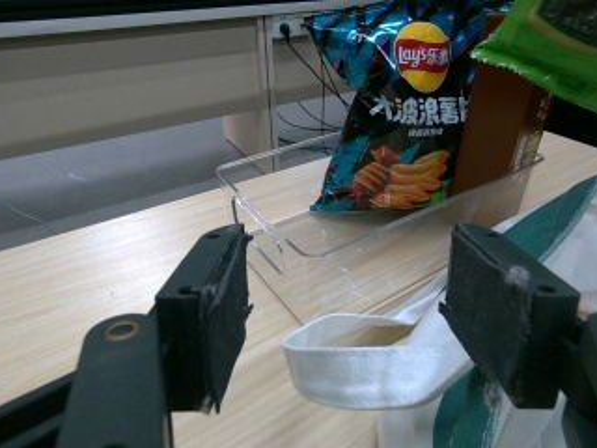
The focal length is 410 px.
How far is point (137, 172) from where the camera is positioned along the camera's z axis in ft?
6.28

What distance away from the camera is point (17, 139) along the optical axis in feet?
4.24

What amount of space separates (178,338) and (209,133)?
2.33 m

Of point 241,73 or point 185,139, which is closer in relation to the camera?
point 241,73

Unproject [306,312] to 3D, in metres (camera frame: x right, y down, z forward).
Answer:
(0.006, 0.065, 0.297)

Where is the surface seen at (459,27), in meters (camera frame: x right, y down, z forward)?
(0.137, -0.167, 0.336)

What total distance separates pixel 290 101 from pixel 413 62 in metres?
1.43

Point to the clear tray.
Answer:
[295,232]

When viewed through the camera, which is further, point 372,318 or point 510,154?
point 510,154

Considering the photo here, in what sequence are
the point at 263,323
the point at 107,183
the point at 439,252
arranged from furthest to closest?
the point at 107,183
the point at 439,252
the point at 263,323

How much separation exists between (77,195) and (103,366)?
6.311ft

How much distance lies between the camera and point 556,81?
19.5cm

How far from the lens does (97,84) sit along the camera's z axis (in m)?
1.33

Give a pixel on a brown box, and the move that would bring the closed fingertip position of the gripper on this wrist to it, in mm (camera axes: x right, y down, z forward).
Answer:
[502,122], offset (150, -90, 206)

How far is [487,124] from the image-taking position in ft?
1.08

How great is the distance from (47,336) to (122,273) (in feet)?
0.25

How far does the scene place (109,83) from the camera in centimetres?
134.3

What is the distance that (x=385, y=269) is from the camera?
0.31m

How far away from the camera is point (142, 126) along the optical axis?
1.46 metres
